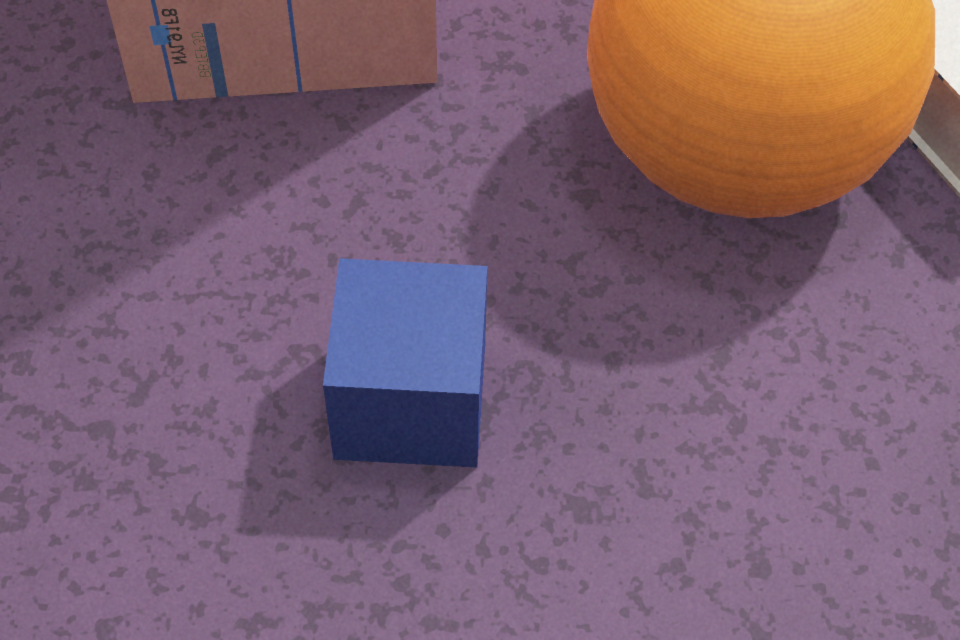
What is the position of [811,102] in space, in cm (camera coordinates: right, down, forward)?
(5.6, -3.7, 26.7)

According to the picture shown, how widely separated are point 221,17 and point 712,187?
0.101m

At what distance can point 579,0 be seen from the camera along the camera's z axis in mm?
342

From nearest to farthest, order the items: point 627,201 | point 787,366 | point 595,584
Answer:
point 595,584 → point 787,366 → point 627,201

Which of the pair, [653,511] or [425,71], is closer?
[653,511]

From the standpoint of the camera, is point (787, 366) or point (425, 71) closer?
point (787, 366)

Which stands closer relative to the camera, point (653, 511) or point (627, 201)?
point (653, 511)

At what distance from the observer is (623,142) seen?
291mm

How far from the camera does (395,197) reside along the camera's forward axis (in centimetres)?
31.1

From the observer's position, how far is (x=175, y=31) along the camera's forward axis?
12.09 inches

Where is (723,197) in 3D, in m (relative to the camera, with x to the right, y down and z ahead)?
(0.044, -0.022, 0.284)

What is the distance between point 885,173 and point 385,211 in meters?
0.101

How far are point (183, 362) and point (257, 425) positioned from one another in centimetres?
2.0

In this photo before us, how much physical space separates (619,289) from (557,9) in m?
0.074

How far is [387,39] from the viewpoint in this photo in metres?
0.315

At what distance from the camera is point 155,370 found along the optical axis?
0.289m

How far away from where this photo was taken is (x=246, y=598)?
0.264m

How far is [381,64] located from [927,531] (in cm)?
14.1

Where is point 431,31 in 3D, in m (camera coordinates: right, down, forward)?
(-0.010, -0.058, 0.314)

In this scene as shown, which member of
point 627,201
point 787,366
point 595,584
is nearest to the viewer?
point 595,584

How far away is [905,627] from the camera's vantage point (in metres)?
0.263

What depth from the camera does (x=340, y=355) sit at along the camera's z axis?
0.261 m

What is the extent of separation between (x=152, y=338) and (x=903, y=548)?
0.140 m
